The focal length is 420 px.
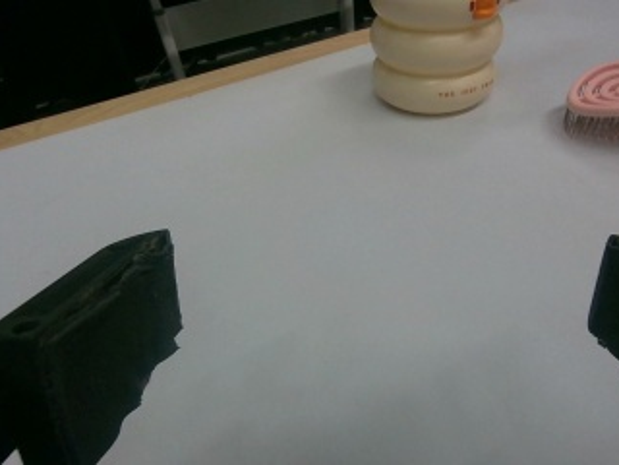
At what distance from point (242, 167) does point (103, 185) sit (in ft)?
0.33

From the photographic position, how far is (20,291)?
9.65 inches

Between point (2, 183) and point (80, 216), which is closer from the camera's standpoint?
point (80, 216)

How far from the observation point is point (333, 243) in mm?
242

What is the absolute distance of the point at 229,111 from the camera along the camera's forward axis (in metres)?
0.38

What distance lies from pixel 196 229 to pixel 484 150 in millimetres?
205

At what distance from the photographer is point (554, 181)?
258mm

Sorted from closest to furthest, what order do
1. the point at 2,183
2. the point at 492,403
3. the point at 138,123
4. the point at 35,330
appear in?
1. the point at 35,330
2. the point at 492,403
3. the point at 2,183
4. the point at 138,123

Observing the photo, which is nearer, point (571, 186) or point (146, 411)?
point (146, 411)

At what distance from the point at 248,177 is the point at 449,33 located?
17.4cm

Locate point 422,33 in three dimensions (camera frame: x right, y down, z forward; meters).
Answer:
(0.081, -0.141, 0.293)

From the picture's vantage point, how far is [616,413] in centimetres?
15.3

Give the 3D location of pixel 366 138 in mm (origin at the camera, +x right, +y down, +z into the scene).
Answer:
(44, -72, 321)

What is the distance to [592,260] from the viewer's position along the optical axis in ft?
0.68

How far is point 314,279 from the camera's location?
22.4 cm

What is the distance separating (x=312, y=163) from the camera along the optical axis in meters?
0.30

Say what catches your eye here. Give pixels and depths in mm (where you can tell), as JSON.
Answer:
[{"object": "cream stacked-ring container", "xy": [436, 59]}, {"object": "counter", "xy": [322, 241], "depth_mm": 244}]

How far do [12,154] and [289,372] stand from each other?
0.32 metres
